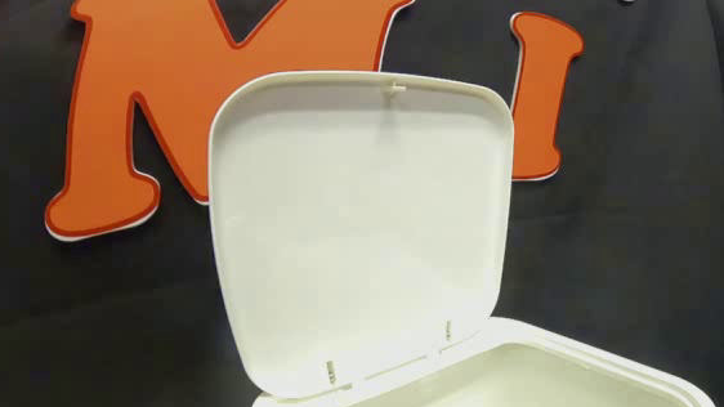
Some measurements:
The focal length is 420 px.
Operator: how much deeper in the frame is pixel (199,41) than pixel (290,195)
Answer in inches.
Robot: 5.8 inches
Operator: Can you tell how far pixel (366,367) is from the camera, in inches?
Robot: 8.0 inches
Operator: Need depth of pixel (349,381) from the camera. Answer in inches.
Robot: 7.7 inches
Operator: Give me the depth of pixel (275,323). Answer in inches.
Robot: 7.1 inches
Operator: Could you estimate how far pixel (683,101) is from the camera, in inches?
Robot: 18.1 inches
